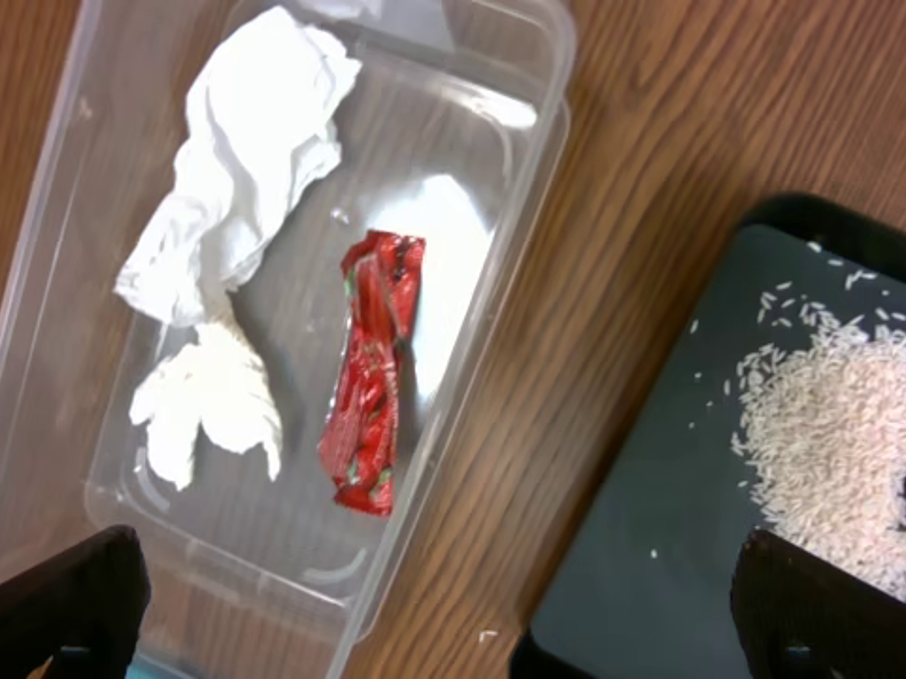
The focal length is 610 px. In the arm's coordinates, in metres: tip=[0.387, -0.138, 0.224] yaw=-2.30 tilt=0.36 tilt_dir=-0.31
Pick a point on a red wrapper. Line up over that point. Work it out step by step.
Red wrapper: at (380, 264)
Spot straight below the gripper: (505, 361)
Gap right in the image ≈ -0.062 m
Gap up in the image ≈ 0.050 m
Image right, in the arm's axes = (cos(yaw), sin(yaw)) = (cos(-2.30), sin(-2.30)) = (-0.666, -0.746)
Image up, in the arm's axes = (-sin(yaw), cos(yaw)) = (0.746, -0.666)
Move = gap right * image right + gap up * image up = -0.062 * (-0.666, -0.746) + 0.050 * (0.746, -0.666) = (0.079, 0.013) m
Target = tip + move = (0.387, -0.138) + (0.079, 0.013) = (0.466, -0.125) m
Length of the move = sqrt(0.079^2 + 0.013^2) = 0.080 m
Already lined up (within 0.02 m)? 0.080 >= 0.02, so no
